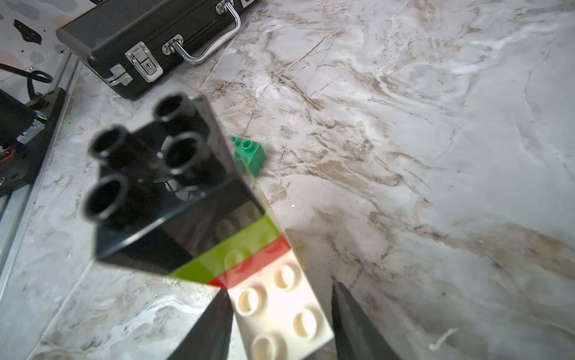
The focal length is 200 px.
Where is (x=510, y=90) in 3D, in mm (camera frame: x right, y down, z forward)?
(190, -69, 169)

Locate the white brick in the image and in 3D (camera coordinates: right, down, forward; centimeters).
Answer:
[280,314], at (-0.1, 4.8, 7.6)

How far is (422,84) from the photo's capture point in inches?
7.56

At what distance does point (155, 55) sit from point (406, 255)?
1.172 ft

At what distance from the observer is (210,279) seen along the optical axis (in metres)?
0.074

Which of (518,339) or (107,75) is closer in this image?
(518,339)

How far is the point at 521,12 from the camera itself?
0.688 ft

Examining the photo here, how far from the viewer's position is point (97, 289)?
16.2cm

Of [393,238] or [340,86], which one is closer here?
[393,238]

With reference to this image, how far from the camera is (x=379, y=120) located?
182 millimetres

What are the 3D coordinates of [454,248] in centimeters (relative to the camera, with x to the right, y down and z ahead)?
(10.6, 4.0, 12.4)

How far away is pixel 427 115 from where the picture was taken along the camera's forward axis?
174 millimetres

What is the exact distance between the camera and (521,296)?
107 millimetres

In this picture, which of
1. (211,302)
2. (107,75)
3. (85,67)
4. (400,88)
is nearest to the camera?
(211,302)

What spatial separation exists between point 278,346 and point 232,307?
2.7 centimetres

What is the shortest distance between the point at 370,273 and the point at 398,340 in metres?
0.032

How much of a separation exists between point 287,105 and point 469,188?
16.7 centimetres

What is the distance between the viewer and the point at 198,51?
1.025 ft
